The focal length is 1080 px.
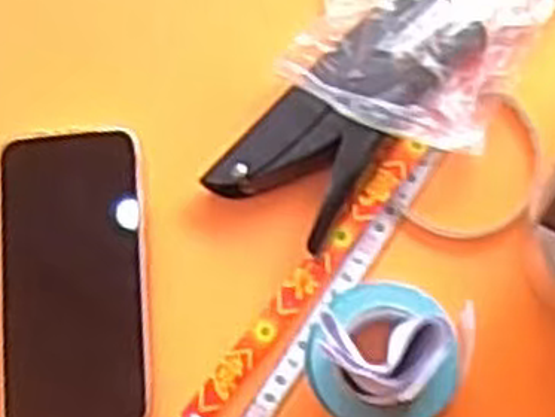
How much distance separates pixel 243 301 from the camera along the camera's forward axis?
1.763 feet

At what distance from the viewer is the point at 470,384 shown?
51.9cm

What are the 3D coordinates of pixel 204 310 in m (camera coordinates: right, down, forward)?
(-0.036, 0.050, 0.537)

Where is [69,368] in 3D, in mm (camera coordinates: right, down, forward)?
(-100, 77, 533)

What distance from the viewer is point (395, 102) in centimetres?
52.6

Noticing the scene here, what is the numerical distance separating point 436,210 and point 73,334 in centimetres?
18.9

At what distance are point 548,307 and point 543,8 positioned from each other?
144 millimetres

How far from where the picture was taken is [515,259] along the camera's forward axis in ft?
1.735

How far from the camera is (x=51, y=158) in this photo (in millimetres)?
552

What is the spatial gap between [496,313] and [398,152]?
0.093 m

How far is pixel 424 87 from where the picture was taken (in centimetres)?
52.1

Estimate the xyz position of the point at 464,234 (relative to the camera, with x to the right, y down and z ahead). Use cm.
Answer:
(9.4, 1.3, 53.7)

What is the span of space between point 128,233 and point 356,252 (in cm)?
11.3

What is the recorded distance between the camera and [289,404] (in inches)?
20.84

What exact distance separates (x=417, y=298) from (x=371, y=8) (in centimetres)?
15.0

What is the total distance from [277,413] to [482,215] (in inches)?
5.57

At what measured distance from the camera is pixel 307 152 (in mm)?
529

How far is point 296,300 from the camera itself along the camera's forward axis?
20.96 inches
